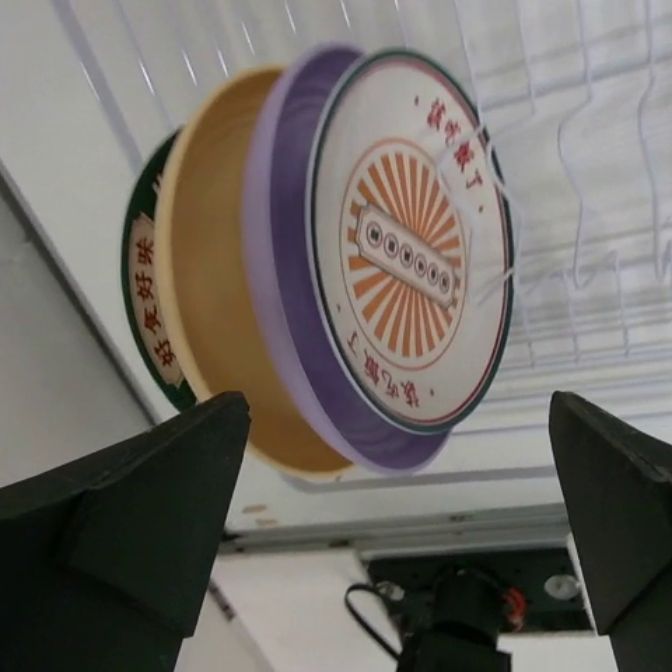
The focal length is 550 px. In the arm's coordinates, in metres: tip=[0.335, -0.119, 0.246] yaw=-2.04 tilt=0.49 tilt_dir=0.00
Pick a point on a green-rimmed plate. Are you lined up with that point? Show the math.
Green-rimmed plate: at (139, 280)
Spot straight below the gripper: (485, 226)
Gap right in the picture ≈ -0.128 m
Gap up in the picture ≈ 0.005 m (measured parallel to the ground, though from here the point appears below the landing spot)
Picture right, in the arm's axes = (cos(yaw), sin(yaw)) = (cos(-2.04), sin(-2.04)) = (-0.452, -0.892)
Picture up, in the arm's axes = (-sin(yaw), cos(yaw)) = (0.892, -0.452)
Move = gap right × picture right + gap up × picture up = -0.128 × (-0.452, -0.892) + 0.005 × (0.892, -0.452) = (0.062, 0.112) m
Target = tip + move = (0.335, -0.119) + (0.062, 0.112) = (0.397, -0.007) m
Length of the move = √(0.062² + 0.112²) = 0.128 m
Lined up (within 0.02 m)? 0.128 ≥ 0.02, so no
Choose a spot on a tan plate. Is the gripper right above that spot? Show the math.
Tan plate: at (220, 349)
Spot straight below the gripper: (485, 226)
Gap right in the picture ≈ -0.082 m
Gap up in the picture ≈ -0.013 m
Picture right, in the arm's axes = (cos(yaw), sin(yaw)) = (cos(-2.04), sin(-2.04)) = (-0.452, -0.892)
Picture up, in the arm's axes = (-sin(yaw), cos(yaw)) = (0.892, -0.452)
Move = gap right × picture right + gap up × picture up = -0.082 × (-0.452, -0.892) + (-0.013) × (0.892, -0.452) = (0.025, 0.079) m
Target = tip + move = (0.335, -0.119) + (0.025, 0.079) = (0.360, -0.040) m
Length of the move = √(0.025² + 0.079²) = 0.083 m
Lined up (within 0.02 m)? 0.083 ≥ 0.02, so no
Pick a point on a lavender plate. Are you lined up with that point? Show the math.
Lavender plate: at (325, 395)
Spot straight below the gripper: (485, 226)
Gap right in the picture ≈ -0.035 m
Gap up in the picture ≈ -0.022 m
Picture right, in the arm's axes = (cos(yaw), sin(yaw)) = (cos(-2.04), sin(-2.04)) = (-0.452, -0.892)
Picture up, in the arm's axes = (-sin(yaw), cos(yaw)) = (0.892, -0.452)
Move = gap right × picture right + gap up × picture up = -0.035 × (-0.452, -0.892) + (-0.022) × (0.892, -0.452) = (-0.004, 0.041) m
Target = tip + move = (0.335, -0.119) + (-0.004, 0.041) = (0.331, -0.078) m
Length of the move = √((-0.004)² + 0.041²) = 0.041 m
Lined up (within 0.02 m)? 0.041 ≥ 0.02, so no
